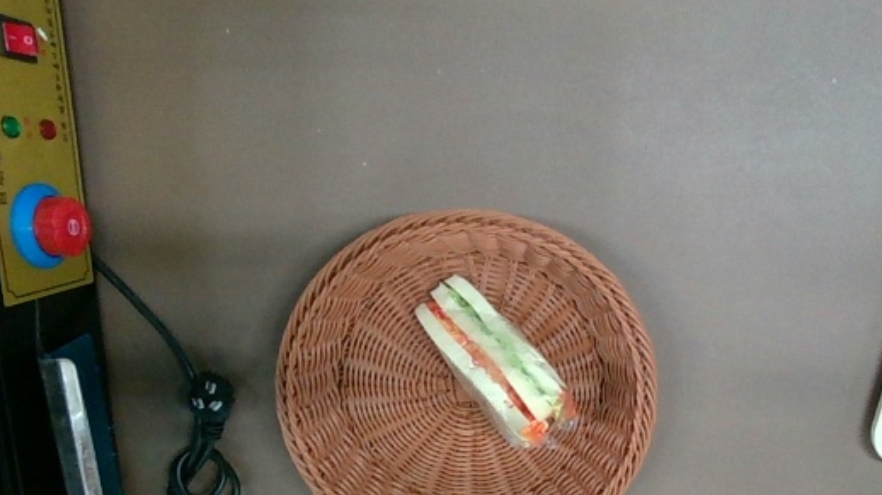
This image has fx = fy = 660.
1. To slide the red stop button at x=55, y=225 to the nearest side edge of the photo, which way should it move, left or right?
Left
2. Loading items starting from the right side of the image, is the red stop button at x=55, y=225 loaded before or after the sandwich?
After
